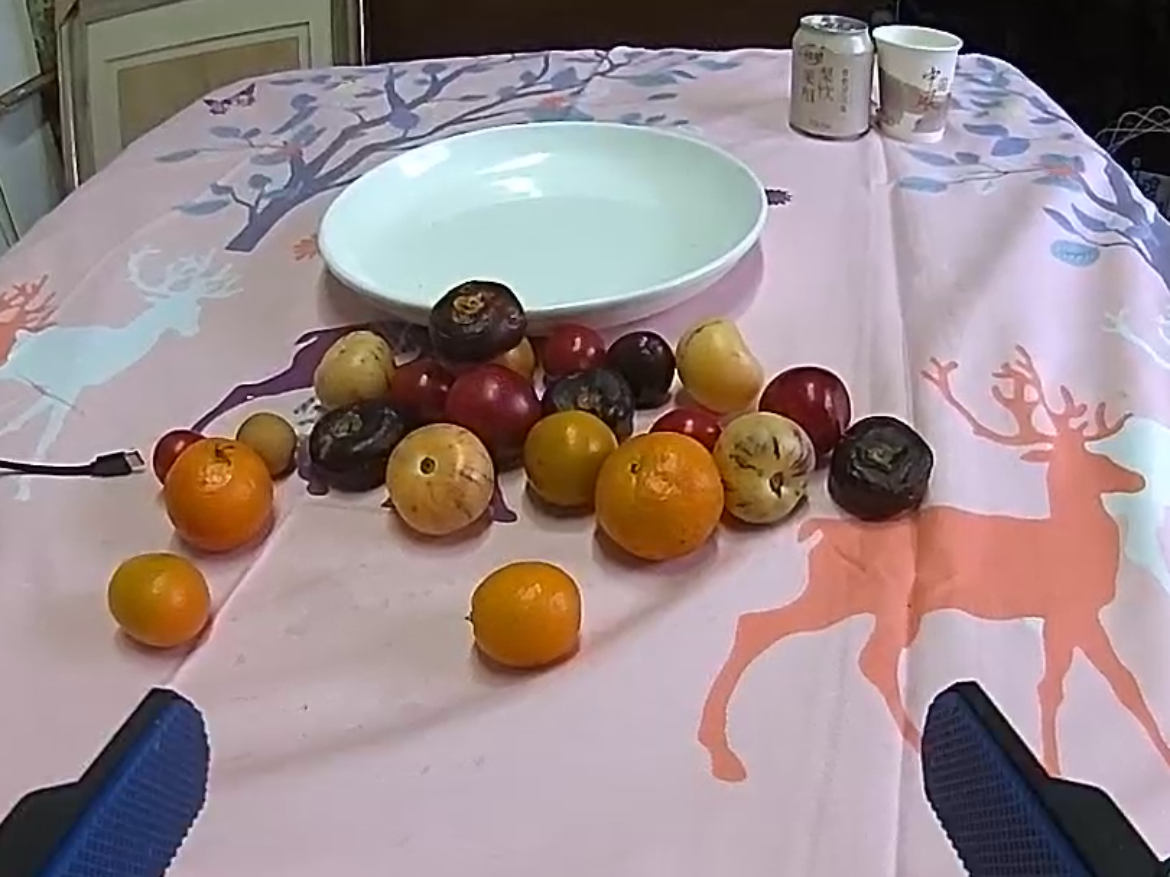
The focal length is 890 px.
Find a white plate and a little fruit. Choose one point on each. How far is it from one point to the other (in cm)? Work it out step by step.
White plate: at (607, 224), depth ≈ 53.2 cm
Little fruit: at (438, 471), depth ≈ 33.6 cm
Gap in the image plane ≈ 16.2 cm
Depth gap = 53.2 - 33.6 = 19.6 cm
Distance = √(gap in the image plane² + depth gap²) = √(16.2² + 19.6²) = 25.4 cm
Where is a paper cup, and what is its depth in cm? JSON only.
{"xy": [912, 55], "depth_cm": 59.8}
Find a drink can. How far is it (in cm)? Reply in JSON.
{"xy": [832, 94], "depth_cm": 62.7}
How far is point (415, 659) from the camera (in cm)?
30.3
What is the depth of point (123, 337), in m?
0.48
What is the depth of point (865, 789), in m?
0.24
